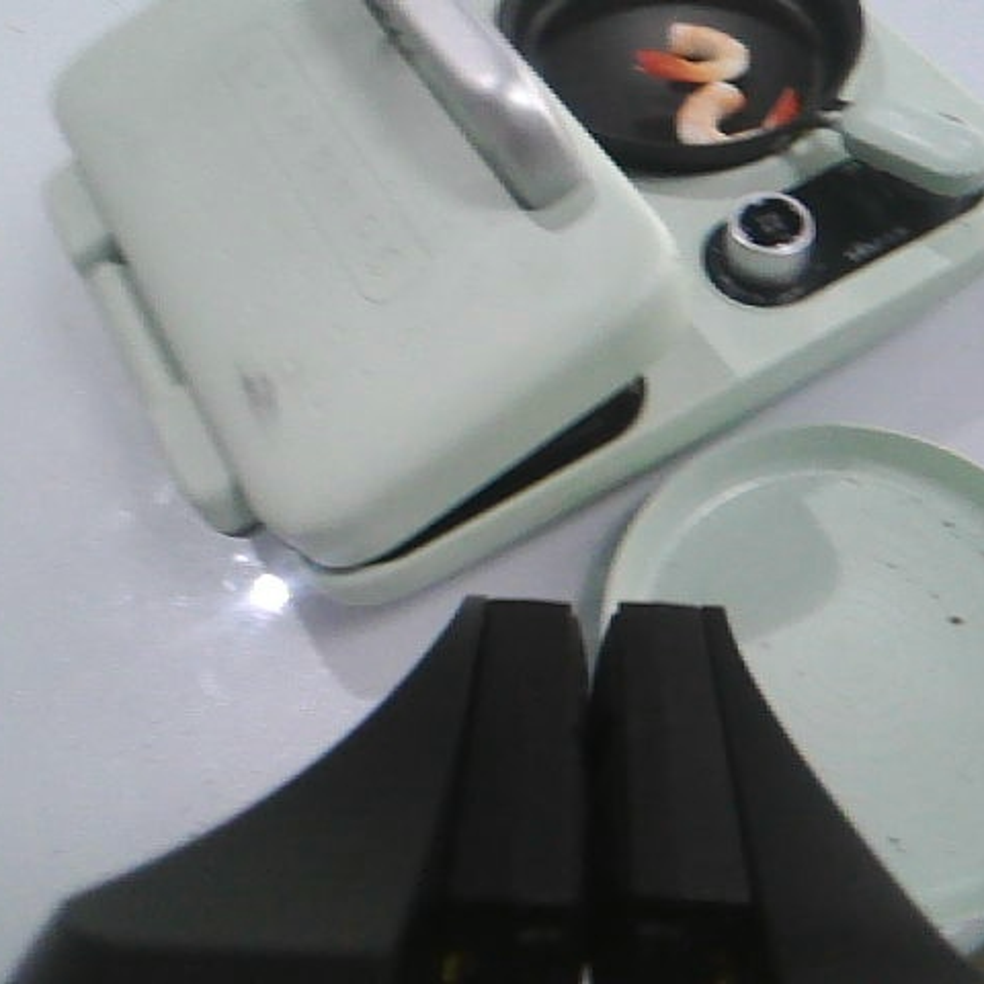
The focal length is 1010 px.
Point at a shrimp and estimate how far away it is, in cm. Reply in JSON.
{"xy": [702, 52], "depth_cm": 47.9}
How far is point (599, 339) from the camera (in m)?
0.316
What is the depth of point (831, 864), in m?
0.073
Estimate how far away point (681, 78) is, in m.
0.465
